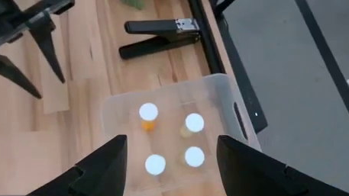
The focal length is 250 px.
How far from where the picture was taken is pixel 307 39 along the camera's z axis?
151.6 centimetres

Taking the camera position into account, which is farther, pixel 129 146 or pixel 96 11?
pixel 96 11

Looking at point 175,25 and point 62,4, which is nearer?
point 62,4

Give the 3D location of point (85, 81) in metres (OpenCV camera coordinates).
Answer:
(-0.152, -0.027, 0.414)

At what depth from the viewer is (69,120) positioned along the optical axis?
0.388m

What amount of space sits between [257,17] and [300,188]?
5.279 ft

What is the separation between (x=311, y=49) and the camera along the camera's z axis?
4.904 ft

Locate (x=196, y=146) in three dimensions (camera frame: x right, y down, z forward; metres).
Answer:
(0.033, 0.077, 0.402)

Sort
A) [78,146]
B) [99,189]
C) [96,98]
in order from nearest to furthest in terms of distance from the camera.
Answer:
[99,189]
[78,146]
[96,98]

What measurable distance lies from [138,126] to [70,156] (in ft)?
0.379

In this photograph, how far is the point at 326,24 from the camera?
5.136 feet

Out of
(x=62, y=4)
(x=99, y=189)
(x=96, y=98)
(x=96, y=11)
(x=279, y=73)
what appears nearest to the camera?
(x=99, y=189)

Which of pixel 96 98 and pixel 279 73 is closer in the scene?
pixel 96 98

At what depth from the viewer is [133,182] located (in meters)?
0.370

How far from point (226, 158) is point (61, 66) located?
393 millimetres

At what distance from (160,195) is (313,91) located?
1300mm

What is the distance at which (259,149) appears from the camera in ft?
1.079

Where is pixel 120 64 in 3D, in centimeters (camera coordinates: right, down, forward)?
(-9.6, -5.9, 43.2)

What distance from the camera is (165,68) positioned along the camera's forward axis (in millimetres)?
441

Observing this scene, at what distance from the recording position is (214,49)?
0.445 m

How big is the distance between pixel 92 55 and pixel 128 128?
0.149 metres

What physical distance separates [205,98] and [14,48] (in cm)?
34.7

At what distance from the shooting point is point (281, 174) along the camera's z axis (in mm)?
72
